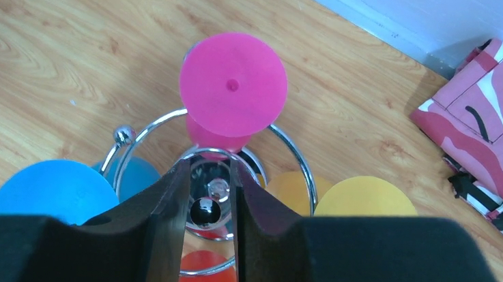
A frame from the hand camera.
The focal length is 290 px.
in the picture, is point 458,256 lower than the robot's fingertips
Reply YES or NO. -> YES
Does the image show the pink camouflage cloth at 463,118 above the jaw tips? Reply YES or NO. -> YES
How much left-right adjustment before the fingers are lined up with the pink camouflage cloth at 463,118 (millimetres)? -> right: 348 millimetres
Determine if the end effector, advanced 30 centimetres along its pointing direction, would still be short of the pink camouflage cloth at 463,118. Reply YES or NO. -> NO
